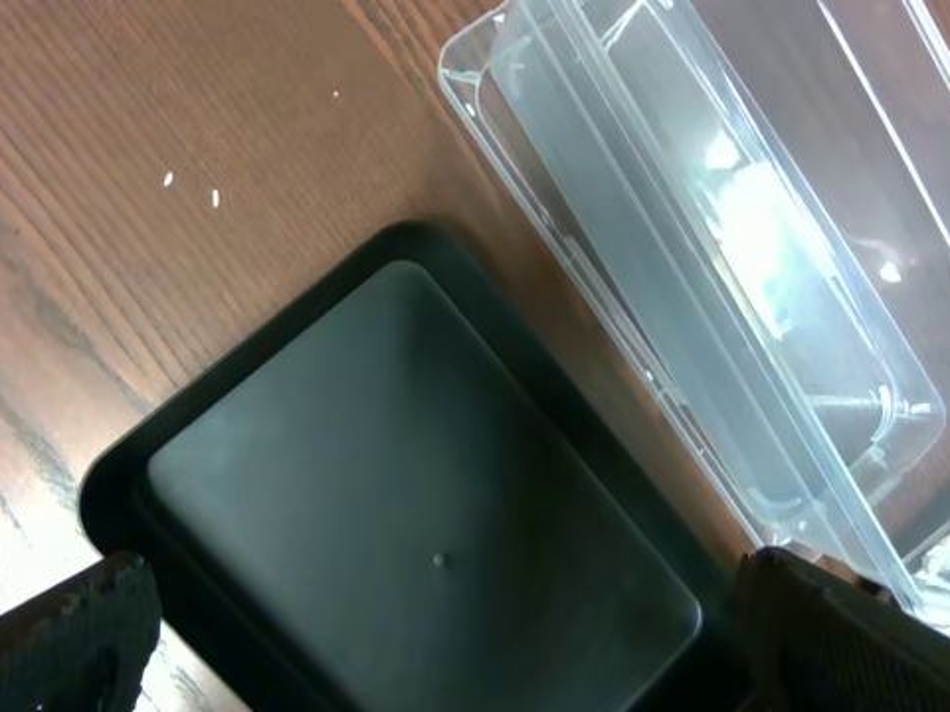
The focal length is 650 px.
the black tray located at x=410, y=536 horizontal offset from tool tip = Left by 15 mm.
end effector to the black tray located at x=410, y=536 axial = 163 mm.
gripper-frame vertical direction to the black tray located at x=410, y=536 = Down.
